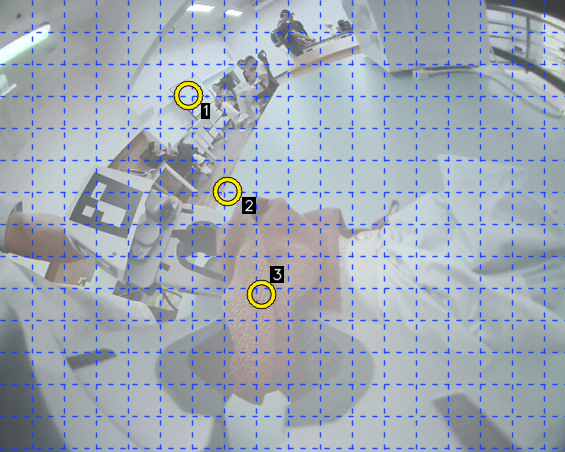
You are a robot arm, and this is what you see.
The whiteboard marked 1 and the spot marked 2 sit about 458.0 cm from each other.
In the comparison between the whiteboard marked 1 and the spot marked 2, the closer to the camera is the spot marked 2.
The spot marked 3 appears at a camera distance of 7.7 cm.
